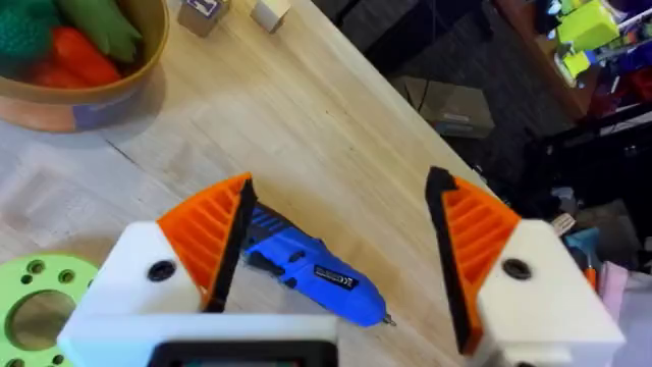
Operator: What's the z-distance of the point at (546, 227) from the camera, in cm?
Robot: 12.9 centimeters
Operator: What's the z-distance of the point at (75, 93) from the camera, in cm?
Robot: 22.8 centimeters
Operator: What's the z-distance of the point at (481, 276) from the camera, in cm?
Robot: 11.6 centimeters
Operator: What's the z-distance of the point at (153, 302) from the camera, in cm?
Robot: 10.5 centimeters
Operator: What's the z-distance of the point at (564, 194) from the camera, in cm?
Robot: 190.3 centimeters
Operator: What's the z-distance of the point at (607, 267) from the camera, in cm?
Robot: 54.3 centimeters
